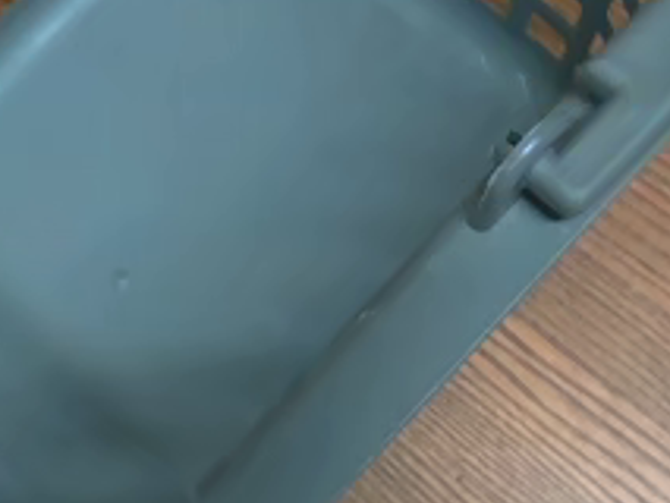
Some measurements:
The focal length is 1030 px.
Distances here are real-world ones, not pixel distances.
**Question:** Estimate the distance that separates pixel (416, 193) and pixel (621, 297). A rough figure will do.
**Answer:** Roughly 4 inches.

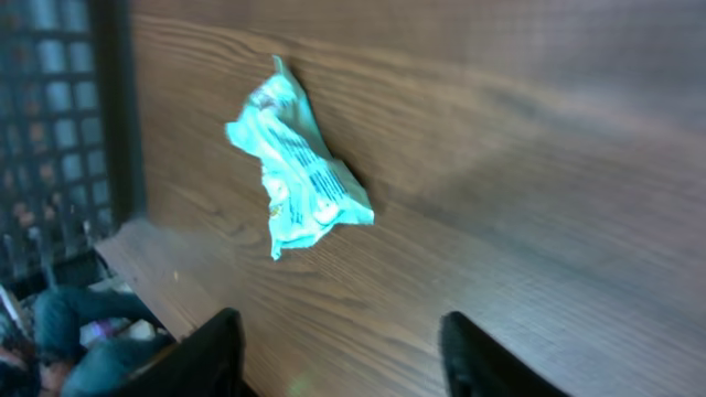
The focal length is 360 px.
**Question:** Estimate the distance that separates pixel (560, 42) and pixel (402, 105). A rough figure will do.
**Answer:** Roughly 3 inches.

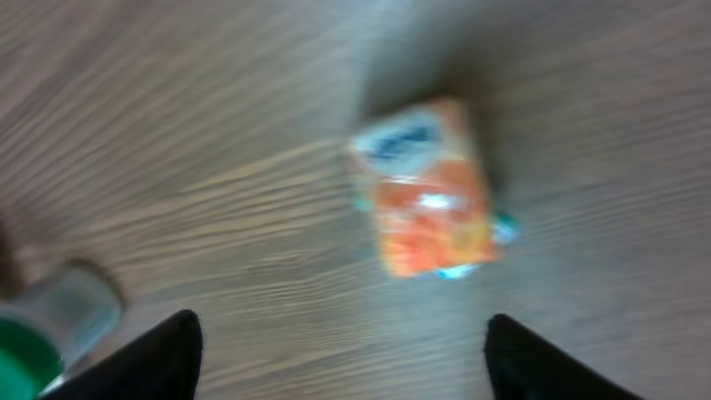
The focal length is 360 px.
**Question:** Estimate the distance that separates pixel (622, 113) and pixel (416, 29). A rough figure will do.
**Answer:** Roughly 4 inches.

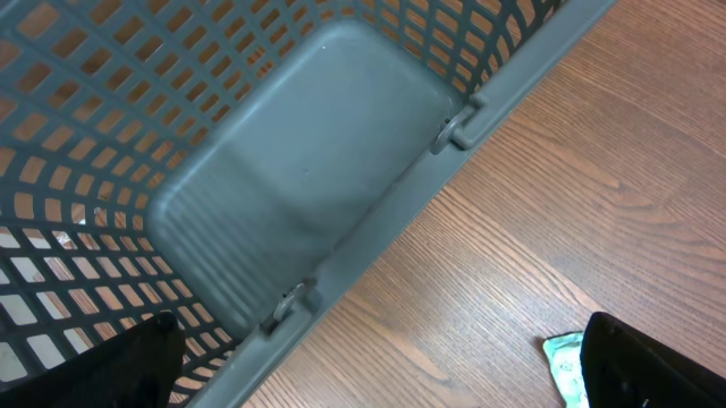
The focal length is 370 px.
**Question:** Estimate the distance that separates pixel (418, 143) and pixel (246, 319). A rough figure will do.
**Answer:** Roughly 11 inches.

